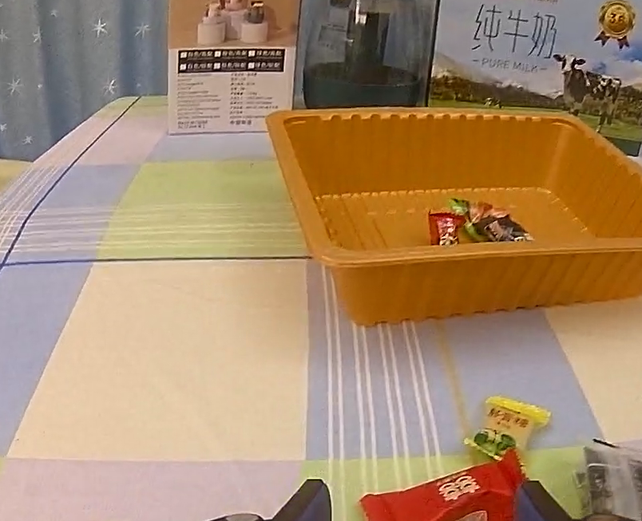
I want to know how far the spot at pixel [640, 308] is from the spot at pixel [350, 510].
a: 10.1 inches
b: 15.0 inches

a

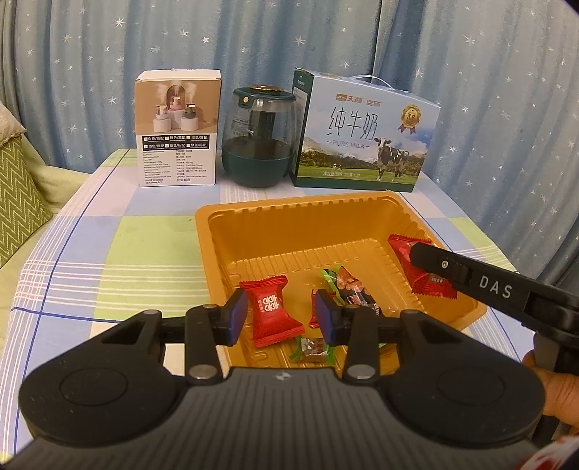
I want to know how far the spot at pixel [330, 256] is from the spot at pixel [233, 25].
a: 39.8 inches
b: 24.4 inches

b

